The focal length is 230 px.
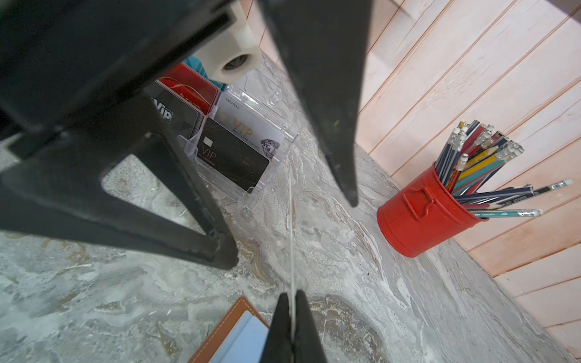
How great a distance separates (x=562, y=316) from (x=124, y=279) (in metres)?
0.72

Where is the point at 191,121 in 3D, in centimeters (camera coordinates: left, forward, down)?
(11.4, 26.6, -6.5)

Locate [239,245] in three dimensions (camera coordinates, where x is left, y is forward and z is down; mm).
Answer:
(55, 252, 64)

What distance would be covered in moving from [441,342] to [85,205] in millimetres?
397

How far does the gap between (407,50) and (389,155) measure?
20.3 centimetres

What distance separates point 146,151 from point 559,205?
60.8 centimetres

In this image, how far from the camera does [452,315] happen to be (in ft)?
1.13

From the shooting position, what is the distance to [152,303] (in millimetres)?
190

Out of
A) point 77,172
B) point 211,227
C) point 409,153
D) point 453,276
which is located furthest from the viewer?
point 409,153

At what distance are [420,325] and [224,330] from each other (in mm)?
257

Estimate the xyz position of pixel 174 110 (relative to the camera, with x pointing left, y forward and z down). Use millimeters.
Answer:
(135, 265, -77)

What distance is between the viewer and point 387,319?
28.9 cm

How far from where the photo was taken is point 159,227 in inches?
3.10

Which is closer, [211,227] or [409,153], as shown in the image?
[211,227]

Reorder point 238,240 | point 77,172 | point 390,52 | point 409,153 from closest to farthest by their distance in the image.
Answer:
point 77,172 < point 238,240 < point 390,52 < point 409,153

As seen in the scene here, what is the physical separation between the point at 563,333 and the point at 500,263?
153mm

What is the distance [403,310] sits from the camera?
1.009 ft

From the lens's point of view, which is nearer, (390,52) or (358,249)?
(358,249)

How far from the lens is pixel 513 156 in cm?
26.9

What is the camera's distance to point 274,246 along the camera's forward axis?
272mm

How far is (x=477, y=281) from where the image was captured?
16.78 inches

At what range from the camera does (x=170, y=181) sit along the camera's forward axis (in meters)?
0.10

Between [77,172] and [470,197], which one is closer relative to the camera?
[77,172]
